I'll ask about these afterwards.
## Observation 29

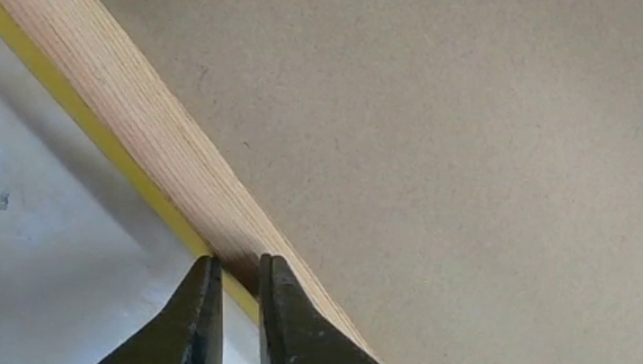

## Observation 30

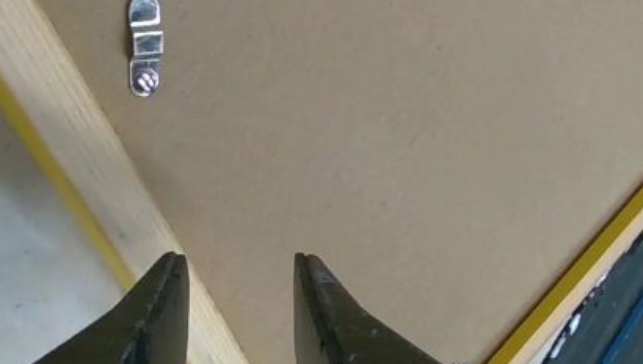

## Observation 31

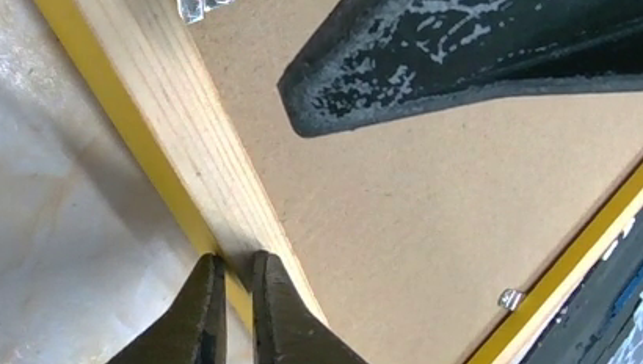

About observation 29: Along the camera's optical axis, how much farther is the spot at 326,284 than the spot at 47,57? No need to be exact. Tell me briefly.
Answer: Looks like 56 millimeters.
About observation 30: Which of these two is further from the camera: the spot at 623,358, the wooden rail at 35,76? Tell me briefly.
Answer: The spot at 623,358 lies farther out.
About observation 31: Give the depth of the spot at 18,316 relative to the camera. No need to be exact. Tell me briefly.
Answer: Maybe 133 millimeters.
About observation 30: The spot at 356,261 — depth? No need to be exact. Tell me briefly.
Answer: About 240 millimeters.
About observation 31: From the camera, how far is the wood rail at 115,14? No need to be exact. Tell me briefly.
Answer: Roughly 103 millimeters.
